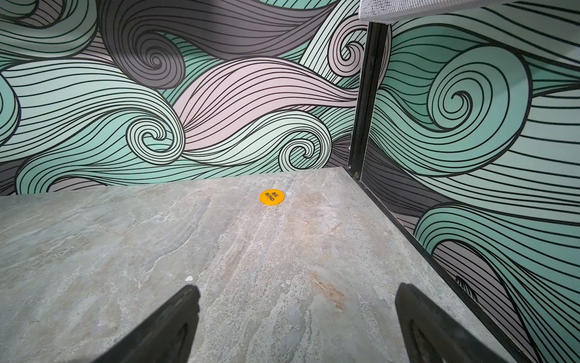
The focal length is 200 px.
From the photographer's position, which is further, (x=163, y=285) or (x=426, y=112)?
(x=426, y=112)

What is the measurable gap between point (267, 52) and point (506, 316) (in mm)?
553

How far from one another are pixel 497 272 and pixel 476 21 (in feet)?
0.991

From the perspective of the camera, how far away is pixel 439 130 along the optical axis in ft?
1.062

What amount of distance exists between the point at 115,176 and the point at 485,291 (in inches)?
27.63

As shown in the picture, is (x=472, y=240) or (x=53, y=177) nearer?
(x=472, y=240)

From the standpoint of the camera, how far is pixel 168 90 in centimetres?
42.1

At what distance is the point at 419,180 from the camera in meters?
0.370

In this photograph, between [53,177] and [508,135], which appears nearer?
[508,135]

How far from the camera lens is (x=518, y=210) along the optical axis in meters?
0.236

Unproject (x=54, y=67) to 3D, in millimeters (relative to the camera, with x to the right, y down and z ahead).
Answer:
(-429, -188, 367)

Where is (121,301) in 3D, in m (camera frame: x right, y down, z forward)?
(-0.189, 0.126, 0.226)

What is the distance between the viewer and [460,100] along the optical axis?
28.9cm

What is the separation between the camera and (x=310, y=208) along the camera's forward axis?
37.5 cm

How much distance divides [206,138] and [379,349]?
466mm

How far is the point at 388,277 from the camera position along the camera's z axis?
0.256 meters

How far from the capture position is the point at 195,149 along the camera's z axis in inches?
18.80

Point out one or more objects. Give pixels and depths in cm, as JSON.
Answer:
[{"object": "yellow round chip", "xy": [272, 197], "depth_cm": 40.2}]
